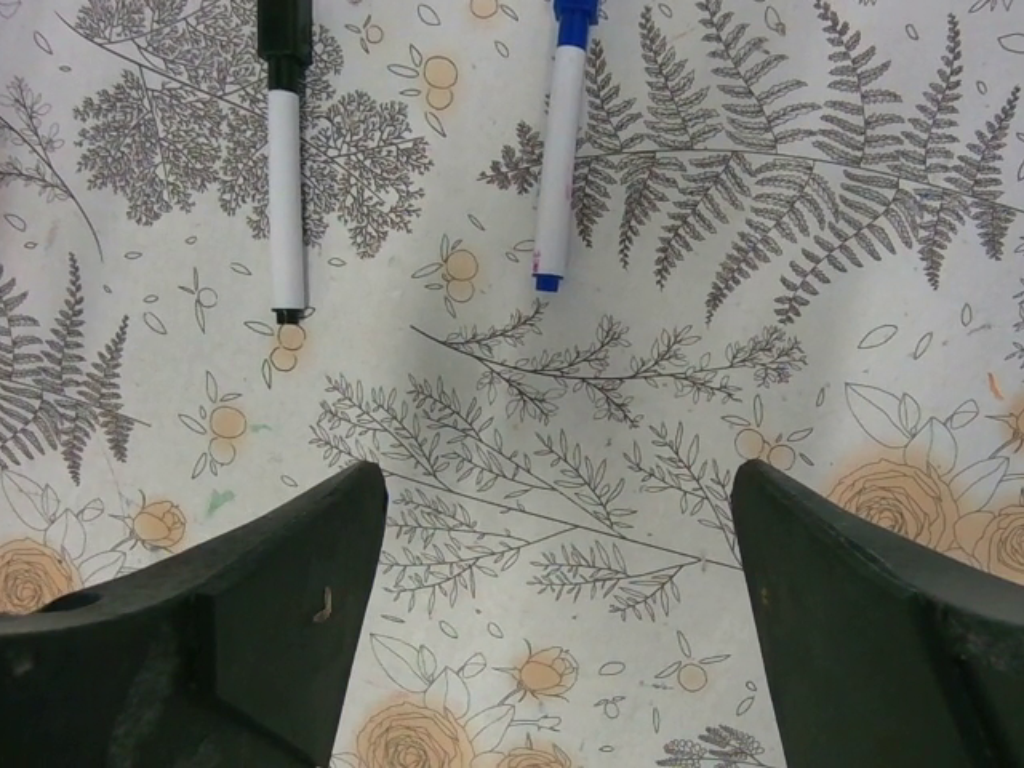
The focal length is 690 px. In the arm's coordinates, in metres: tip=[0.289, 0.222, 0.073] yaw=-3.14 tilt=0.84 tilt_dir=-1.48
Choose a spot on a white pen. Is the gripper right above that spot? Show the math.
White pen: pixel (560, 151)
Going straight down, the gripper lands at: (581, 440)
Gap right in the image ~ -0.005 m
Gap up in the image ~ 0.086 m
Image right, in the arm's axes = (cos(yaw), sin(yaw)) = (cos(-3.14), sin(-3.14)) = (-1.000, -0.002)
Image up, in the arm's axes = (-sin(yaw), cos(yaw)) = (0.002, -1.000)
Move = gap right * image right + gap up * image up = -0.005 * (-1.000, -0.002) + 0.086 * (0.002, -1.000) = (0.005, -0.086) m
New position = tip + move = (0.289, 0.222) + (0.005, -0.086) = (0.294, 0.136) m
Length of the move = sqrt(0.005**2 + (-0.086)**2) = 0.086 m
Lined up (within 0.02 m)? 0.086 >= 0.02, so no
